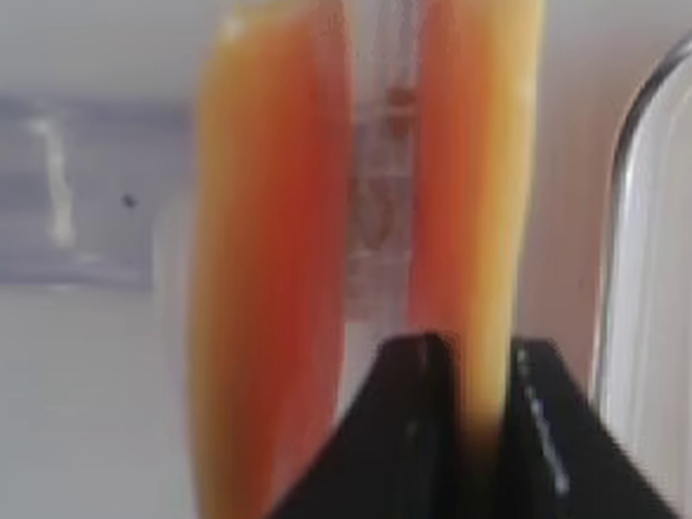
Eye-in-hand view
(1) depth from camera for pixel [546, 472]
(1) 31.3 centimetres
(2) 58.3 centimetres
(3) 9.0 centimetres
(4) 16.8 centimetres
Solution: 3
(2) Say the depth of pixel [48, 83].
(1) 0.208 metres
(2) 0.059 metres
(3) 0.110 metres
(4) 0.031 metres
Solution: 1
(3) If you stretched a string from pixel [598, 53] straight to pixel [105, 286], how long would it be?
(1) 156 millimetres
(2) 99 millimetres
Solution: 2
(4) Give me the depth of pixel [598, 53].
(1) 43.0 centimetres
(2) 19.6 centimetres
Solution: 2
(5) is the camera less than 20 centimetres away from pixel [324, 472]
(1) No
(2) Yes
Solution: 2
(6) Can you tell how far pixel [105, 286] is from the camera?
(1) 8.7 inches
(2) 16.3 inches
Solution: 1
